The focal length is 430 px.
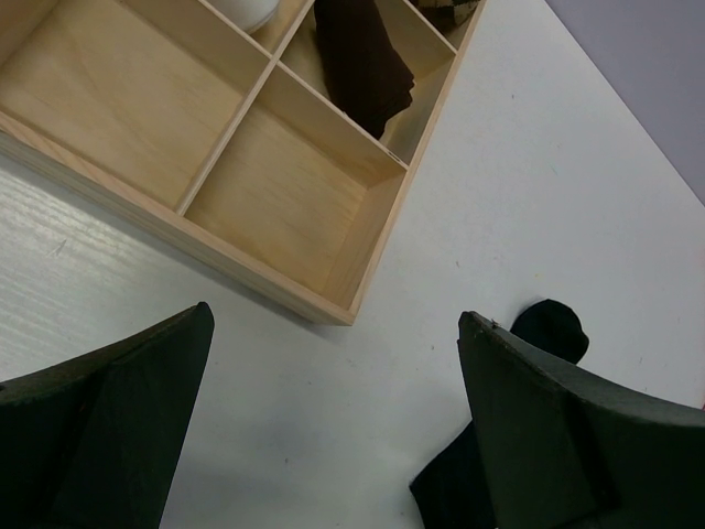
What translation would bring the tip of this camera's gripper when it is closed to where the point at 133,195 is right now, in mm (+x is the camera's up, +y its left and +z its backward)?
(51, 96, -51)

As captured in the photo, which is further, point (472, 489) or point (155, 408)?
point (472, 489)

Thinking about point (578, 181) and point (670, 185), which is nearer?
point (578, 181)

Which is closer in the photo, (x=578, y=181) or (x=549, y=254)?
(x=549, y=254)

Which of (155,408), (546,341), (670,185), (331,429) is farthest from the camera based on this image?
(670,185)

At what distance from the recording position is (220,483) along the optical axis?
0.839 feet

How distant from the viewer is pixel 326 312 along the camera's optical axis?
249 millimetres

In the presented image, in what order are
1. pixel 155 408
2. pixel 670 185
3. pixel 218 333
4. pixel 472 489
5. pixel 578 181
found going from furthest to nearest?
1. pixel 670 185
2. pixel 578 181
3. pixel 472 489
4. pixel 218 333
5. pixel 155 408

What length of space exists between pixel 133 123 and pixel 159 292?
0.10 meters

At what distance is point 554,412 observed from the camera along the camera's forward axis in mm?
79

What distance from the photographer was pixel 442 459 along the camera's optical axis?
1.119ft

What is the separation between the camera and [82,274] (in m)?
0.23

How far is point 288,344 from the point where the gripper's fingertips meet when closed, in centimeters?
14.4

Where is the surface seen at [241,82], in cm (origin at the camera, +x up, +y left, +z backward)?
(11.7, 6.9, -27.0)

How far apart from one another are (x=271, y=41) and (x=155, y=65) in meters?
0.07

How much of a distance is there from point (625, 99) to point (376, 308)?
0.47 m

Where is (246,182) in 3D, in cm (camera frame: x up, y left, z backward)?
(5.5, 6.7, -27.8)

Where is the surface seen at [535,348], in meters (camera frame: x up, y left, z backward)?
(-0.020, -0.045, -0.105)

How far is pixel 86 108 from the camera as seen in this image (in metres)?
0.23

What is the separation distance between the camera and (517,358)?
0.10 m

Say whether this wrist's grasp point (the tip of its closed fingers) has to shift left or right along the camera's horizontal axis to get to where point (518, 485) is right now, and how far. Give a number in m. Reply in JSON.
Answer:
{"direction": "right", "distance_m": 0.044}

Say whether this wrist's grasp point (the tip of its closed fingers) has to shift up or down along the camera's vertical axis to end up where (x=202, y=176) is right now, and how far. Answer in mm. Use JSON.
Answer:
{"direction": "up", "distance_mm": 64}

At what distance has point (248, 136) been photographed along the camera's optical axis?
0.921 ft

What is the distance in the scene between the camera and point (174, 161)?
25.5 cm

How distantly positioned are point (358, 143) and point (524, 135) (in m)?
0.24

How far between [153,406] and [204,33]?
22.1 centimetres

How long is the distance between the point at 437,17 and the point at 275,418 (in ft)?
1.07
